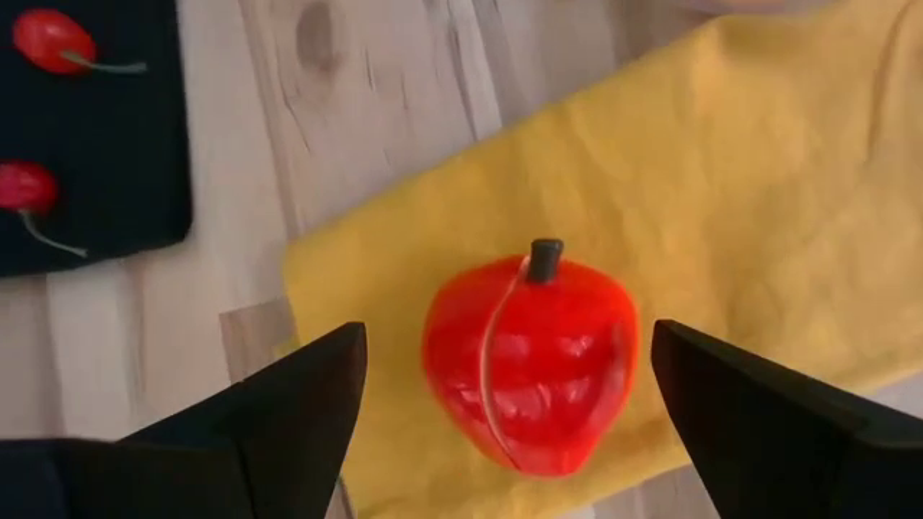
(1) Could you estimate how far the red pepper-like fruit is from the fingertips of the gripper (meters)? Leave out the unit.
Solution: 0.008
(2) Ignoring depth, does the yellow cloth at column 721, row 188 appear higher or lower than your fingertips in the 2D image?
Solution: higher
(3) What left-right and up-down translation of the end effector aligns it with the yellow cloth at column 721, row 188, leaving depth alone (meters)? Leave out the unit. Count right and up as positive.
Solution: 0.067, 0.026
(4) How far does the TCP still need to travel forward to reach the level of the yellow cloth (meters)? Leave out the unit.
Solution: 0.047
